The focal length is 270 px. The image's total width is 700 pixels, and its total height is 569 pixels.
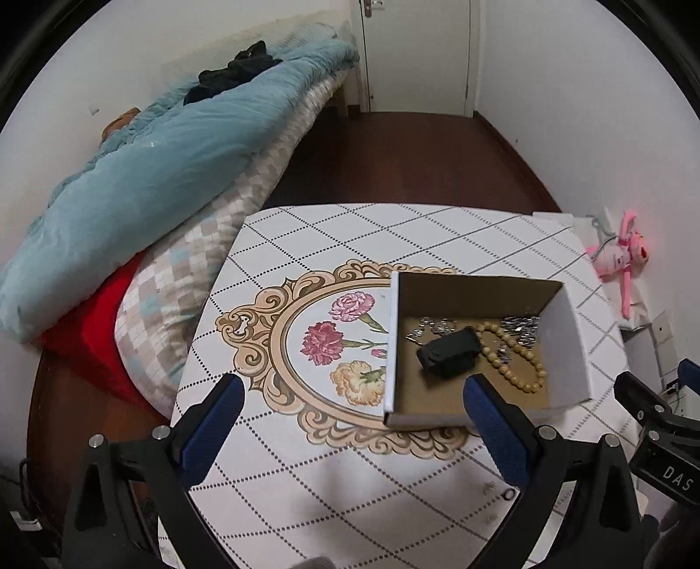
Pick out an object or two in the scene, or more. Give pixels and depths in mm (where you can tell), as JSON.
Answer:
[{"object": "silver chain", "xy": [521, 325]}, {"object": "table", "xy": [350, 236], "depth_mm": 354}, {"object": "wooden bead bracelet", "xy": [516, 355]}, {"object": "black wristband", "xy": [449, 350], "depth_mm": 199}, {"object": "teal quilt", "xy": [145, 175], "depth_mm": 280}, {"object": "open cardboard box", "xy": [565, 346], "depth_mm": 194}]

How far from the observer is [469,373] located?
0.238 m

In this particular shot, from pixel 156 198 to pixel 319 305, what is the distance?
29.3 cm

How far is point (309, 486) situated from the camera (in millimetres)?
193

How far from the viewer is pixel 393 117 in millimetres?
1707

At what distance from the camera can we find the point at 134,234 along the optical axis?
28.0 cm

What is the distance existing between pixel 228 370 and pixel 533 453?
0.921ft

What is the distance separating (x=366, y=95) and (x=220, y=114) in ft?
5.939

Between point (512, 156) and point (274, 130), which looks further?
point (512, 156)

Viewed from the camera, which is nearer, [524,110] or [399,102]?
[524,110]

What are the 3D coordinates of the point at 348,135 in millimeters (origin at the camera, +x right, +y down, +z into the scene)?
(-23, -1049, 1526)

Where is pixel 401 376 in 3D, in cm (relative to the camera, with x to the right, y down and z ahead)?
(4.7, 7.5, 24.4)

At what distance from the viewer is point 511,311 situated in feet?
0.822

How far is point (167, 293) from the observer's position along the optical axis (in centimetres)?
31.1

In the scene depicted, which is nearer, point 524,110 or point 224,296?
point 224,296

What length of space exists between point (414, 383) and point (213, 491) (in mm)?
230

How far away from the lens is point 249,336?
0.283 m

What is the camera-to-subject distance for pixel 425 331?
266 mm
